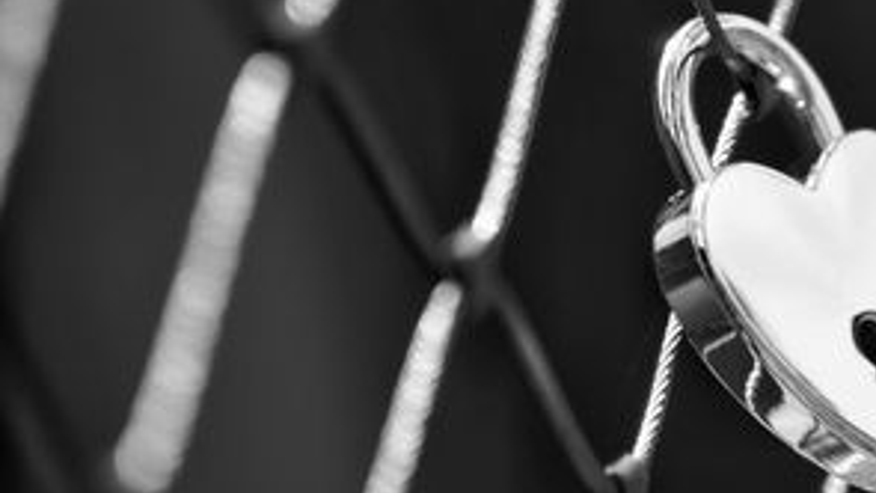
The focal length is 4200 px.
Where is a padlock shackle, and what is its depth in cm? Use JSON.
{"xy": [761, 57], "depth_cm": 45.4}
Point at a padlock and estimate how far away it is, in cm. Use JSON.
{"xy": [815, 271], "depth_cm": 42.8}
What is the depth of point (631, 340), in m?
0.650
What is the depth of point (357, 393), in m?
0.614
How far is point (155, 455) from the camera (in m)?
0.520
